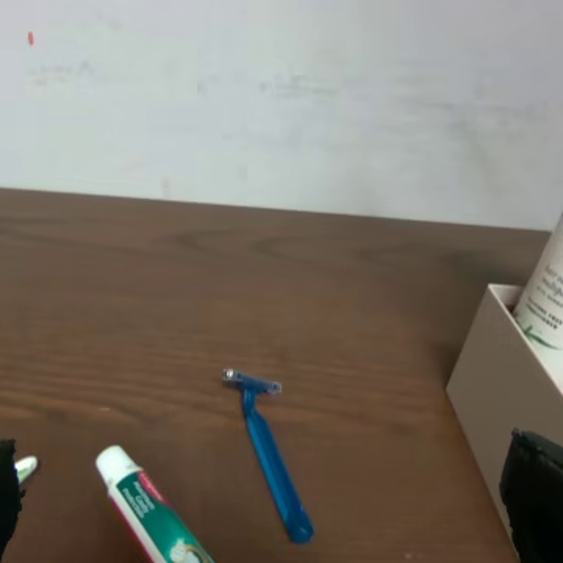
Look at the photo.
How far sideways must you move the gripper to be aligned with the tube near (150, 532)?
Answer:
4.6 centimetres left.
What's the end-effector-frame vertical offset between the gripper's line and the tube near (150, 532)?
Answer:
13.8 centimetres down.
What's the approach-axis offset to the blue razor near (252, 385) from the fingertips?
Answer:
About 21.2 centimetres.
How much approach distance remains between the fingertips and the tube near (150, 532)?
Answer:
About 9.0 centimetres.
